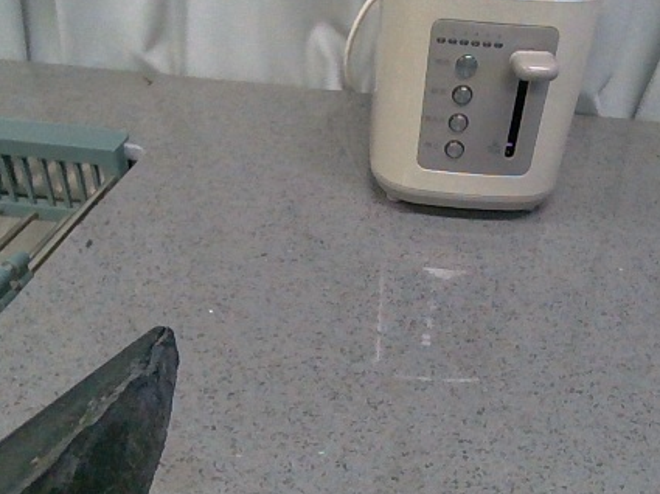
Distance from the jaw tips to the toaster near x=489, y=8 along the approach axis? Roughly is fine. 34 cm.
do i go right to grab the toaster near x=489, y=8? Yes.
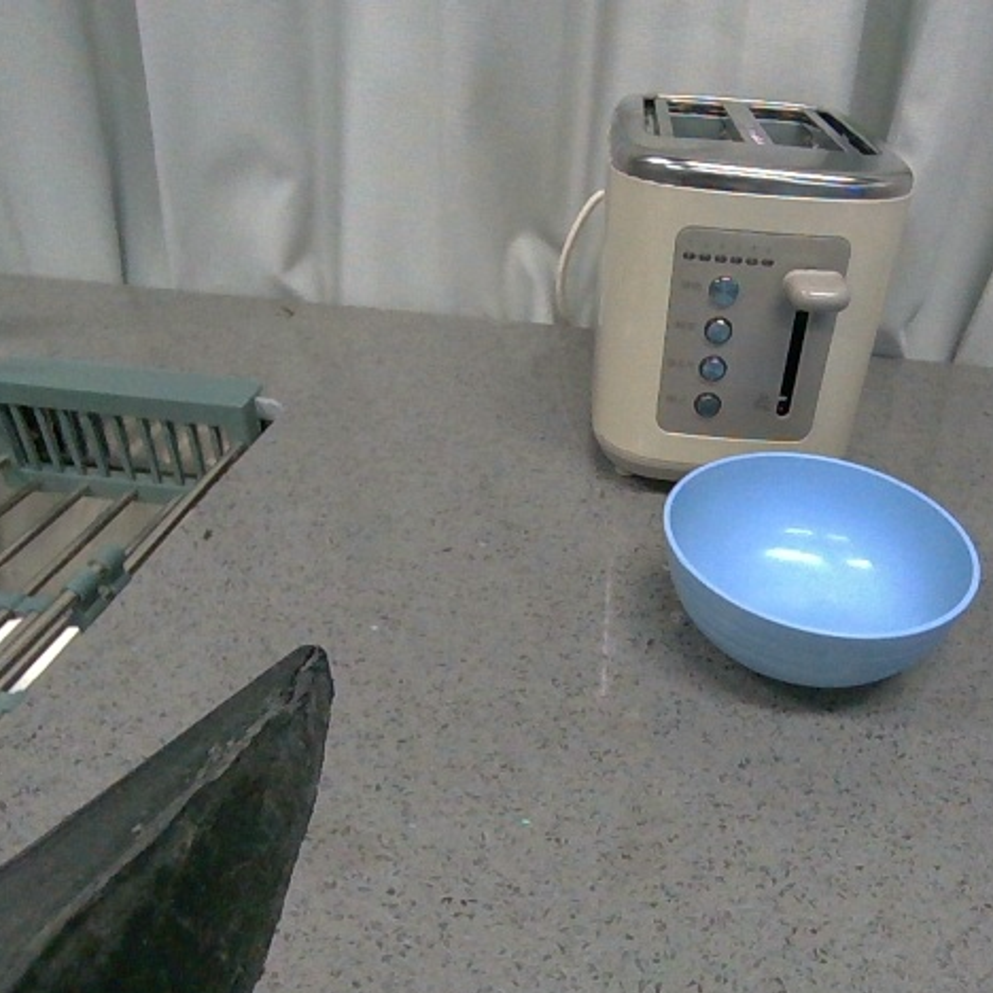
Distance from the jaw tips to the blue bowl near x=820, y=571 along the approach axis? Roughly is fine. 27 cm.
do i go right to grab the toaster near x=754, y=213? Yes.
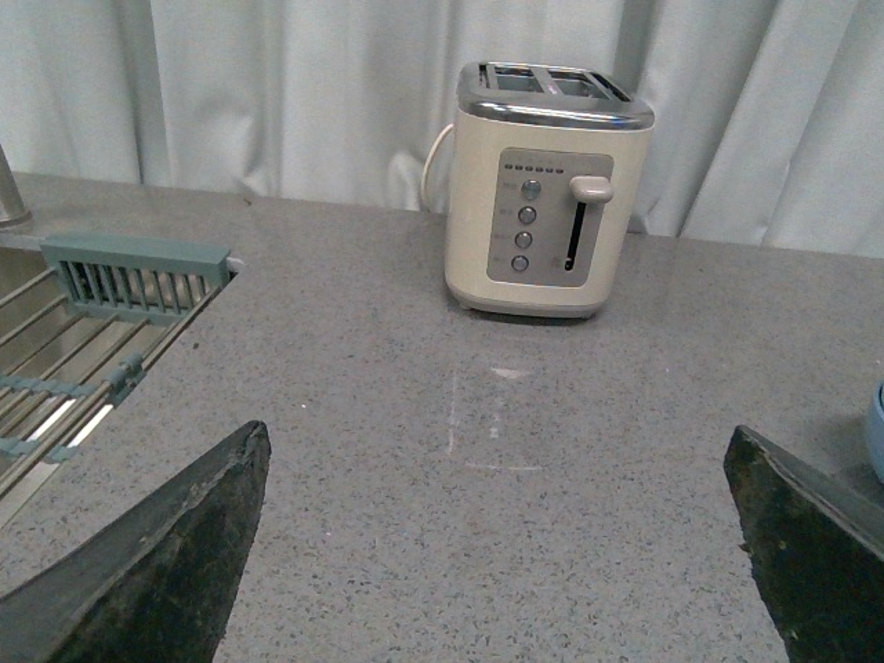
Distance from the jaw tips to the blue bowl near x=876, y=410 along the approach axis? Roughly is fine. 19 cm.
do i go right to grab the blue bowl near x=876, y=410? Yes.
